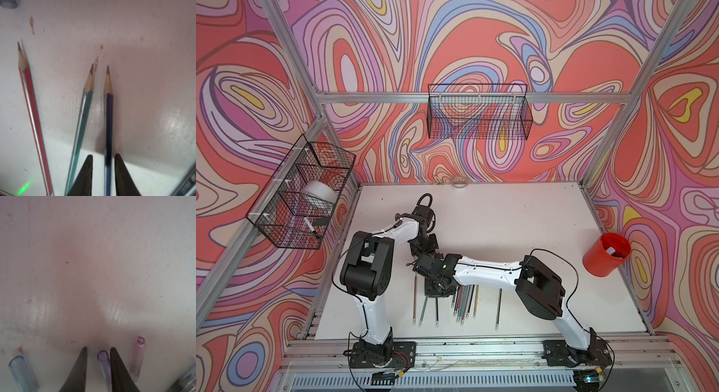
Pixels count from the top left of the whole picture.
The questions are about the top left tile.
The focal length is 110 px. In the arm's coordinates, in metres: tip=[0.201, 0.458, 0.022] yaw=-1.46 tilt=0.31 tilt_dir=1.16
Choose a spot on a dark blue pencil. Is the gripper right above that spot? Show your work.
Dark blue pencil: at (109, 119)
Spot straight below the gripper: (107, 156)
Error right in the image ≈ 0.001 m
Error up in the image ≈ 0.036 m
Image right, in the arm's axes = (cos(yaw), sin(yaw)) = (cos(-1.46), sin(-1.46)) = (0.111, -0.994)
Image up, in the arm's axes = (-sin(yaw), cos(yaw)) = (0.994, 0.111)
Move = error right × image right + error up × image up = 0.001 × (0.111, -0.994) + 0.036 × (0.994, 0.111) = (0.036, 0.003) m
Goal = tip + move = (0.201, 0.458) + (0.036, 0.003) = (0.237, 0.461) m
Length of the move = √(0.036² + 0.003²) = 0.036 m
Lined up (within 0.02 m)? 0.036 ≥ 0.02, so no
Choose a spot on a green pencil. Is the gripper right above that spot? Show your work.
Green pencil: at (83, 119)
Spot straight below the gripper: (107, 156)
Error right in the image ≈ -0.022 m
Error up in the image ≈ 0.032 m
Image right, in the arm's axes = (cos(yaw), sin(yaw)) = (cos(-1.46), sin(-1.46)) = (0.111, -0.994)
Image up, in the arm's axes = (-sin(yaw), cos(yaw)) = (0.994, 0.111)
Move = error right × image right + error up × image up = -0.022 × (0.111, -0.994) + 0.032 × (0.994, 0.111) = (0.029, 0.025) m
Goal = tip + move = (0.201, 0.458) + (0.029, 0.025) = (0.230, 0.483) m
Length of the move = √(0.029² + 0.025²) = 0.038 m
Lined up (within 0.02 m)? 0.038 ≥ 0.02, so no
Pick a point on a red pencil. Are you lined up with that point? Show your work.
Red pencil: at (32, 110)
Spot straight below the gripper: (107, 156)
Error right in the image ≈ -0.075 m
Error up in the image ≈ 0.033 m
Image right, in the arm's axes = (cos(yaw), sin(yaw)) = (cos(-1.46), sin(-1.46)) = (0.111, -0.994)
Image up, in the arm's axes = (-sin(yaw), cos(yaw)) = (0.994, 0.111)
Move = error right × image right + error up × image up = -0.075 × (0.111, -0.994) + 0.033 × (0.994, 0.111) = (0.024, 0.078) m
Goal = tip + move = (0.201, 0.458) + (0.024, 0.078) = (0.225, 0.536) m
Length of the move = √(0.024² + 0.078²) = 0.082 m
Lined up (within 0.02 m)? 0.082 ≥ 0.02, so no
